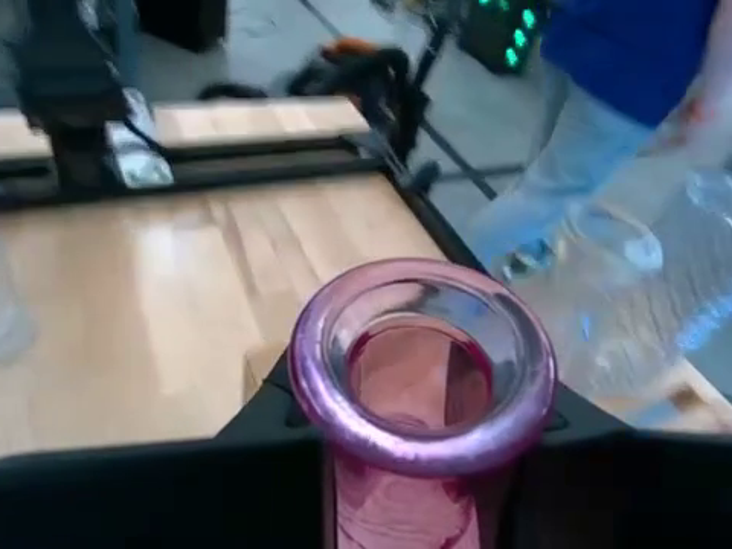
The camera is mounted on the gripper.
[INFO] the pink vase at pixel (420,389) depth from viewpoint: 9 centimeters.
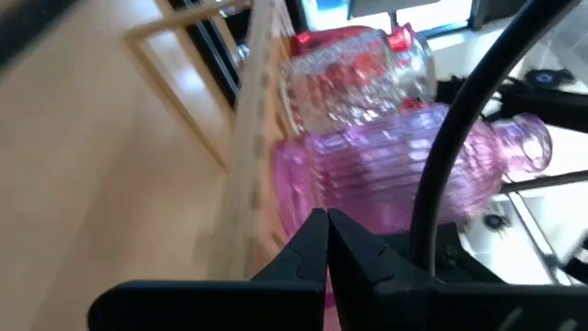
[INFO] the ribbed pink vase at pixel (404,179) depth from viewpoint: 15 centimeters.
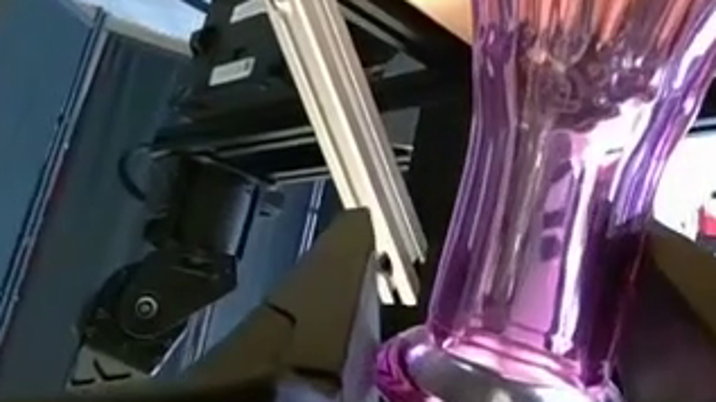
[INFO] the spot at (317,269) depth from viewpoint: 9 centimeters.
